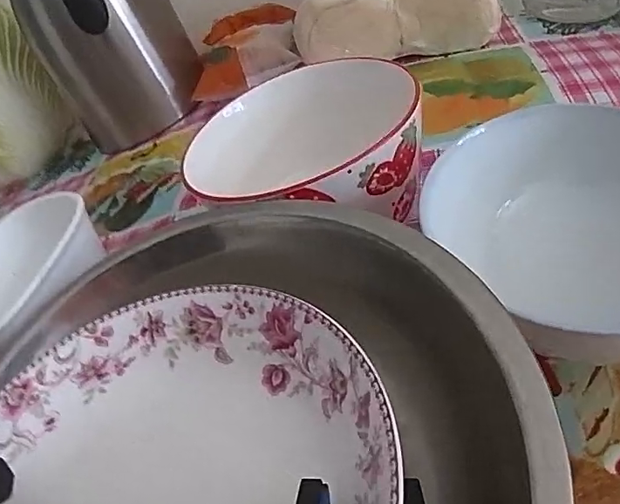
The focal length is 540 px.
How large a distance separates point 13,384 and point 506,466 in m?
0.187

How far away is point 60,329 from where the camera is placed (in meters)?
0.212

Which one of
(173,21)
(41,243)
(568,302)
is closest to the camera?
(568,302)

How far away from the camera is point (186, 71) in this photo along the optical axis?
1.489 feet

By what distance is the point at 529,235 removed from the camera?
0.612 feet

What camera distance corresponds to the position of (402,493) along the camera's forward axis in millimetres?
99

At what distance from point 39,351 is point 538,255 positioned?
204mm

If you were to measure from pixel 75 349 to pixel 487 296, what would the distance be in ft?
0.515

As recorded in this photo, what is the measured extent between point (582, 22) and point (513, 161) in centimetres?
26.0

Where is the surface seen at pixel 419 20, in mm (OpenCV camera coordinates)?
(73, -168, 352)

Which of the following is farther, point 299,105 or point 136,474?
point 299,105

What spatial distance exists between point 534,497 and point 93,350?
0.558 ft

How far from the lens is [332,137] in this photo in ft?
0.881

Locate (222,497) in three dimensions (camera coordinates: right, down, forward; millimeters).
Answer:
(-28, 73, 148)

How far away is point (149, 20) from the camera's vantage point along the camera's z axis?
41.6 centimetres

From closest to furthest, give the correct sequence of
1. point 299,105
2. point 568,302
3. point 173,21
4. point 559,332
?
point 559,332
point 568,302
point 299,105
point 173,21

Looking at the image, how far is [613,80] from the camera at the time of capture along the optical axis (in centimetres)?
28.4

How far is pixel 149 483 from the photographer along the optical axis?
0.531ft

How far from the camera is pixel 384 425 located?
0.119 metres

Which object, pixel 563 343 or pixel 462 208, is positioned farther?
pixel 462 208

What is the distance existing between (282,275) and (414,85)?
10.6 centimetres

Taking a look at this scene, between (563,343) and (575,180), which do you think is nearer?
(563,343)

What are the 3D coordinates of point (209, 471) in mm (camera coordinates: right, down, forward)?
(-33, 68, 157)
